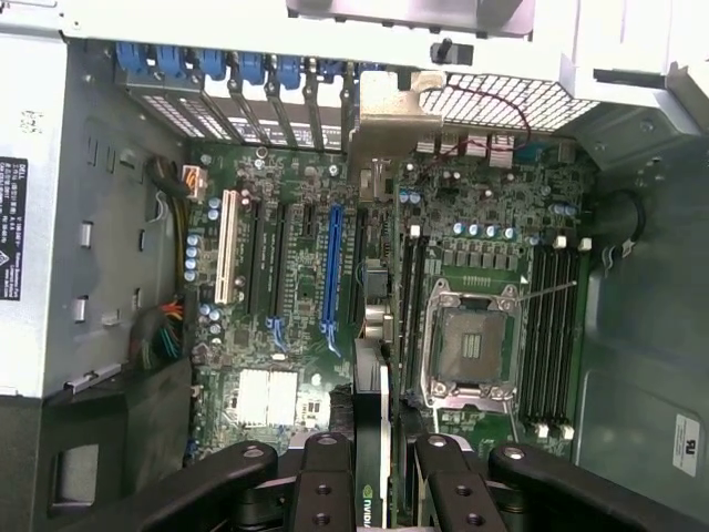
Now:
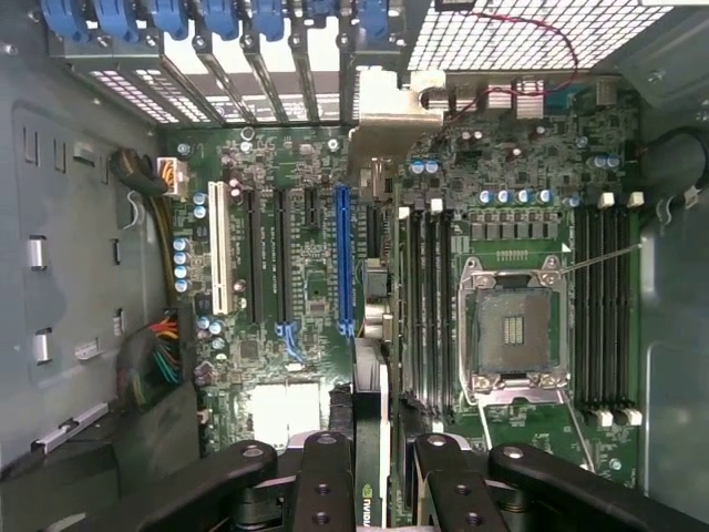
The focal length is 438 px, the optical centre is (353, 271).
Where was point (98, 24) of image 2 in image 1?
[155, 62]
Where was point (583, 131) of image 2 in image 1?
[548, 181]
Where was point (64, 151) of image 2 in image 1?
[114, 156]
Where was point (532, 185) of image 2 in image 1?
[500, 223]
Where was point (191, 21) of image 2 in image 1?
[228, 68]
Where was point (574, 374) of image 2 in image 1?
[520, 389]
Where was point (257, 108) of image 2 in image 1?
[272, 131]
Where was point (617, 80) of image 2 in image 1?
[574, 143]
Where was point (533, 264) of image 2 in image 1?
[494, 290]
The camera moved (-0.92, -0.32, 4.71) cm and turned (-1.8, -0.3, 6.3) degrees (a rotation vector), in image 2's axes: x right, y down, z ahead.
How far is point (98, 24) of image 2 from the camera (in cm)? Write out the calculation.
Match in image 1: (155, 62)
Lens distortion: small
Corrected for the turn = (155, 62) rotated by (1.8, 0.3, -6.3) degrees = (132, 69)
Parallax in y = 69 − 24 = 45 px
Pixels from centre = 69 − 271 = -202 px
Depth = (focal length × move down − pixels from centre × move ahead) ÷ parallax = (438 × (-0.32) − (-202) × 4.71) ÷ 45 = (-140.16 − (-951.42)) ÷ 45 = 811.26 ÷ 45 = 18.0 cm
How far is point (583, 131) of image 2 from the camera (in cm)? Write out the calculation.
Match in image 1: (548, 181)
Lens distortion: small
Corrected for the turn = (548, 181) rotated by (1.8, 0.3, -6.3) degrees = (540, 145)
Parallax in x = 540 − 583 = -43 px
Pixels from centre = 540 − 353 = 187 px
Depth = (focal length × move right − pixels from centre × move ahead) ÷ parallax = (438 × (-0.92) − 187 × 4.71) ÷ (-43) = (-402.96 − 880.77) ÷ (-43) = -1283.73 ÷ (-43) = 29.9 cm
